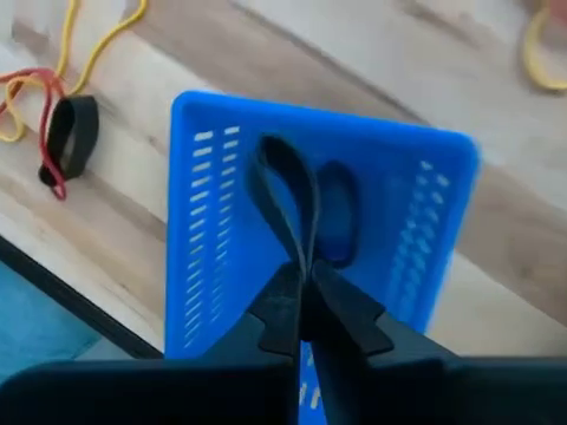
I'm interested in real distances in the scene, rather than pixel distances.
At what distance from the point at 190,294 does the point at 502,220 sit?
0.156 m

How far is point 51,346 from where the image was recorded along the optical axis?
40.0 centimetres

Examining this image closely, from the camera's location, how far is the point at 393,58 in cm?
17.5

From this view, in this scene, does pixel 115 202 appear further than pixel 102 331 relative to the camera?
No

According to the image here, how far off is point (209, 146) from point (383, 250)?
0.341 feet

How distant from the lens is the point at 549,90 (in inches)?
6.48

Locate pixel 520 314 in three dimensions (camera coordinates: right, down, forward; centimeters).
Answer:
(12.2, 5.3, 19.9)

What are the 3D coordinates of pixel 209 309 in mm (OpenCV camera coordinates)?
(-41, 54, 211)

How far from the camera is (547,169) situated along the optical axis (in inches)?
6.87

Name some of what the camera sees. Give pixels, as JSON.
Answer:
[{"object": "thick black rubber band", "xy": [287, 195]}]

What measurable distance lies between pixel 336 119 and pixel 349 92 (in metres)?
0.058

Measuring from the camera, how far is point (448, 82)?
173mm

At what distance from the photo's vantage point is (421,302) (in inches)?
5.95

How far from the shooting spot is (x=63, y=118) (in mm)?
209

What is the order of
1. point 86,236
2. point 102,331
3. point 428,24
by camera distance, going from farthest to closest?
point 102,331
point 86,236
point 428,24

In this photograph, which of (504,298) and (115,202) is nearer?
(504,298)

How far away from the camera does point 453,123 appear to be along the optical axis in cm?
17.8
